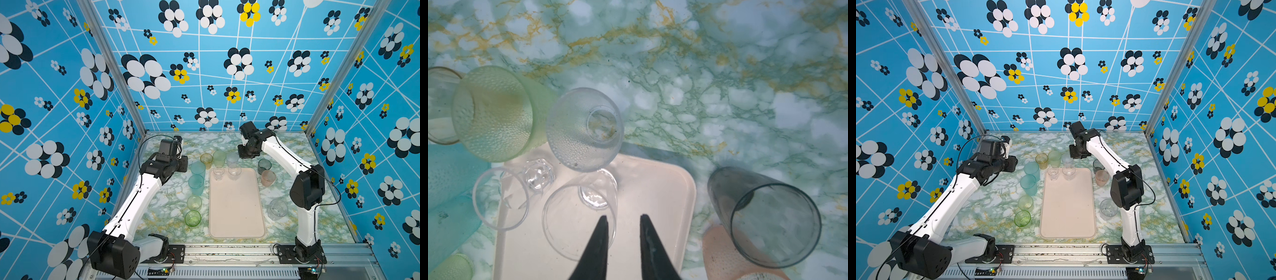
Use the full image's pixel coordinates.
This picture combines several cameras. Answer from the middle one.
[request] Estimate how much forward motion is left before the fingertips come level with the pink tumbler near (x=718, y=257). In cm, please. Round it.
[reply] 4 centimeters
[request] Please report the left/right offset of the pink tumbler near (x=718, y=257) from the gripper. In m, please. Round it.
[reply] right by 0.11 meters
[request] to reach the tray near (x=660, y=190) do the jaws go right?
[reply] yes
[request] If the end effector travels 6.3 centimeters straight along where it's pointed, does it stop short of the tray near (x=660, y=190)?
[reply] yes
